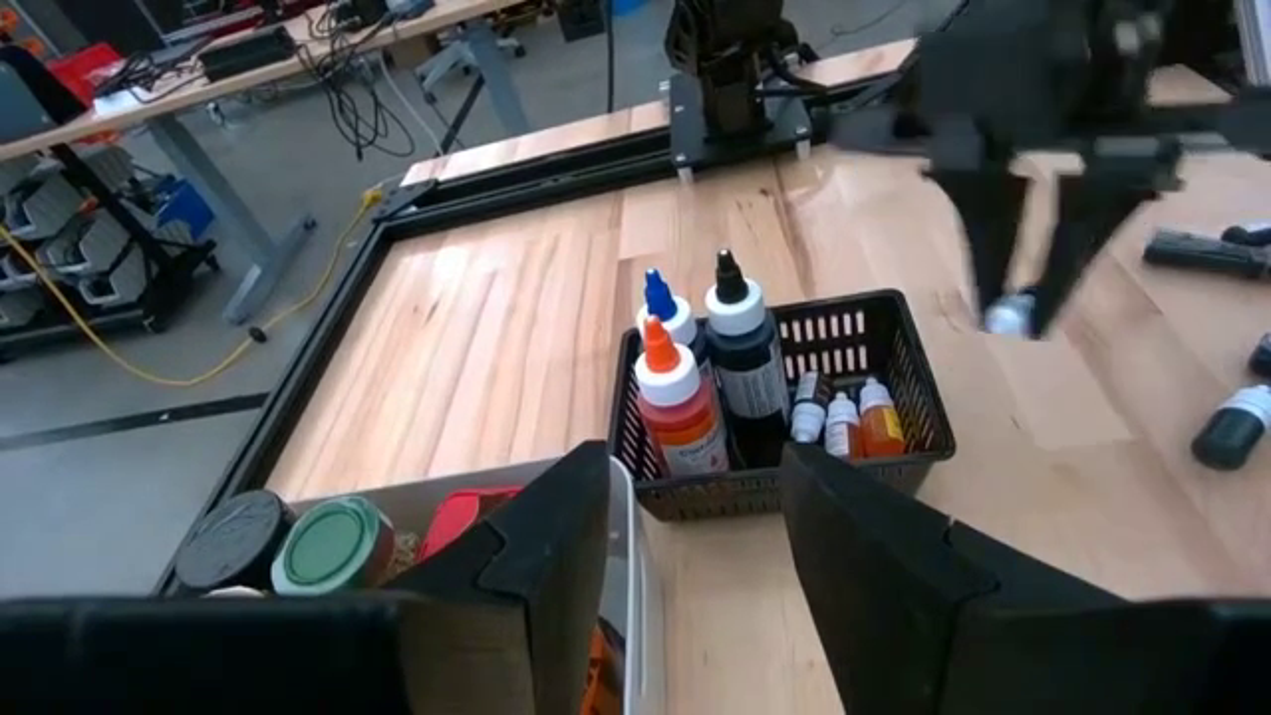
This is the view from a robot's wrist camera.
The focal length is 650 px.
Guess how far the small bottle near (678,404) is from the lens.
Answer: ~28.6 cm
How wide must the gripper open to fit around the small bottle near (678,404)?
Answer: ~3.3 cm
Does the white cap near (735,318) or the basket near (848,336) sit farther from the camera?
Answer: the basket
